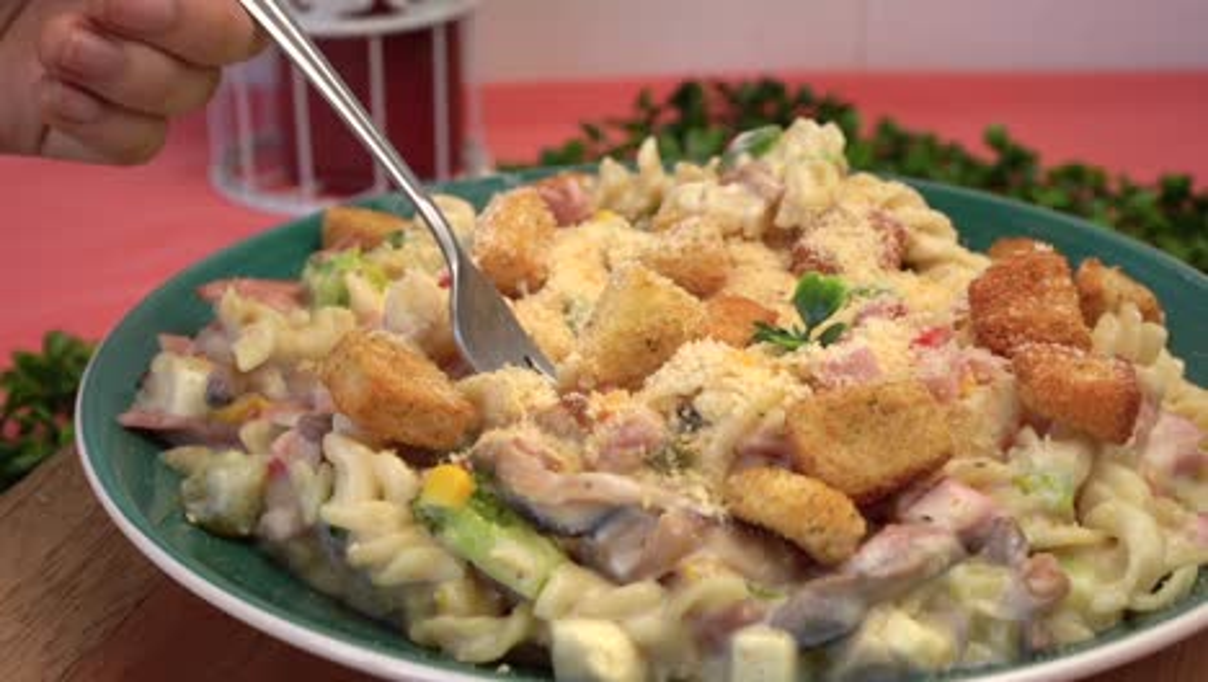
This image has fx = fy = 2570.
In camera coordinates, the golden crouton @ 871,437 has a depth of 0.438 m.
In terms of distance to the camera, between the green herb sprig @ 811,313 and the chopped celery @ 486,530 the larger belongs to the green herb sprig.
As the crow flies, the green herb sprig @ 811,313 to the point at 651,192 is 0.091 m.
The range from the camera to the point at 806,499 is 0.420 m.
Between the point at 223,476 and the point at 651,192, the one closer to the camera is the point at 223,476.
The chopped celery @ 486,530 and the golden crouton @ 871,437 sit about 0.067 m from each other.
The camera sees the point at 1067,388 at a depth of 0.455 m.
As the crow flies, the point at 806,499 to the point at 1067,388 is 0.062 m.
